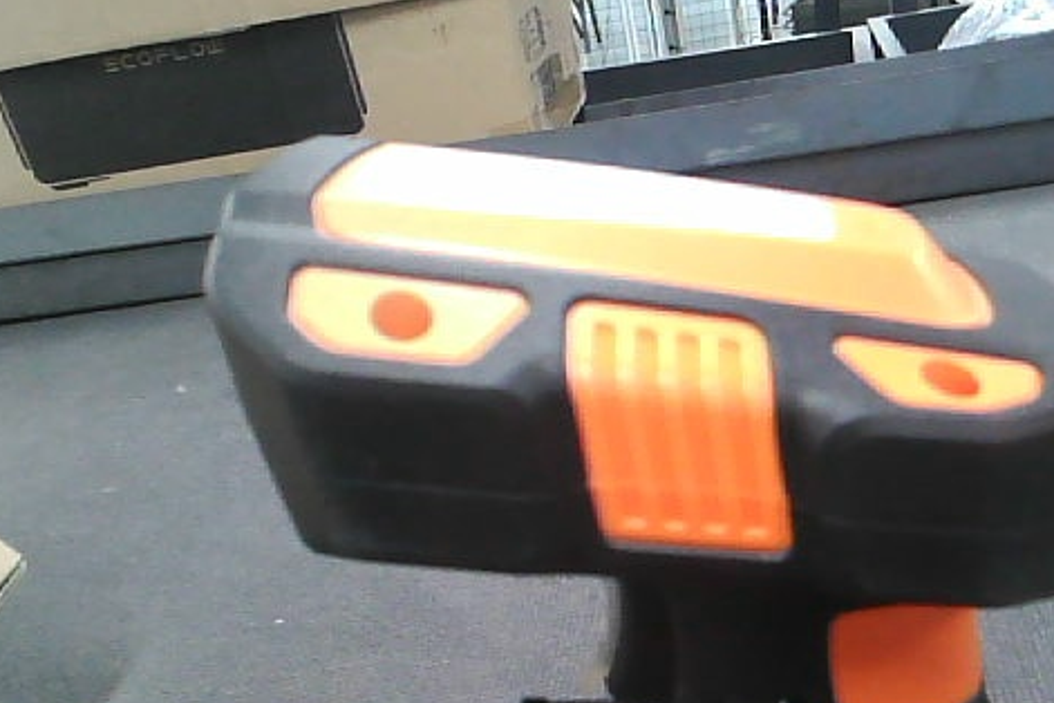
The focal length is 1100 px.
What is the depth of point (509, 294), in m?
0.100
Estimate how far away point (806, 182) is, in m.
0.705
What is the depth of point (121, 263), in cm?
73.7
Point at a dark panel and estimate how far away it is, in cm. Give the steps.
Location: (175, 92)
Opposite edges: (12, 132), (351, 70)
Size in pixels = sqrt((351 - 12)**2 + (132 - 70)**2) = 345 px
Physical size ~ 23.7 cm
Distance = focal length * physical size / size in pixels = 1100 * 23.7 / 345 = 75.6 cm
